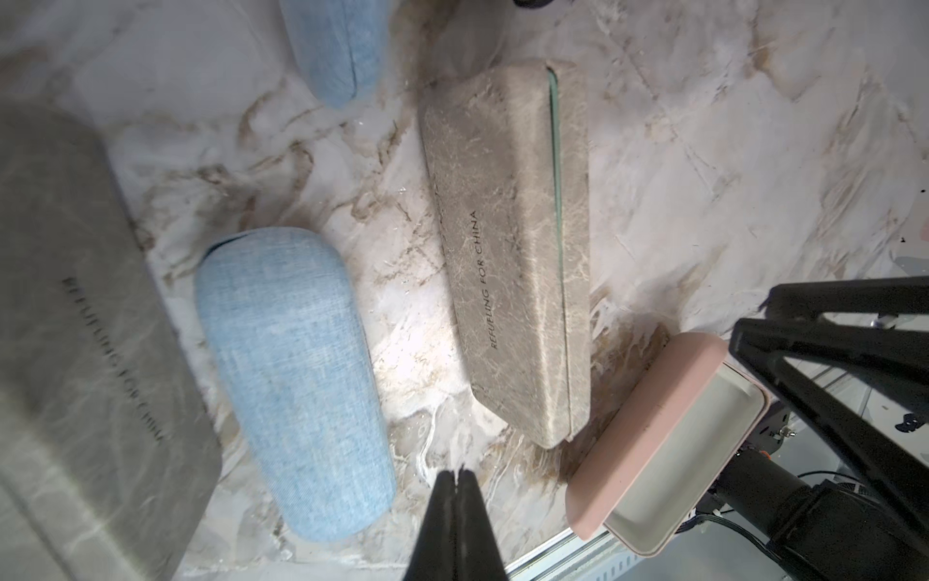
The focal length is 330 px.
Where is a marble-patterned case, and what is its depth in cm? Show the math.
Location: (512, 251)
Edges: (499, 66), (524, 434)
Span in the image = √((524 - 499)² + (434 - 66)²) = 369 px
True span ≈ 15.6 cm
Distance from the camera = focal length · true span / span in the image = 330 · 15.6 / 369 = 14.0 cm
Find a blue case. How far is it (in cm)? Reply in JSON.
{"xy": [291, 383], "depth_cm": 13.5}
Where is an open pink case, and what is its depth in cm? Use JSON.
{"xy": [653, 402], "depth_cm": 22.7}
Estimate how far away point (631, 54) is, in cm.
18.1
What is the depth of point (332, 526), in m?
0.169
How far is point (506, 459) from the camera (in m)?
0.251
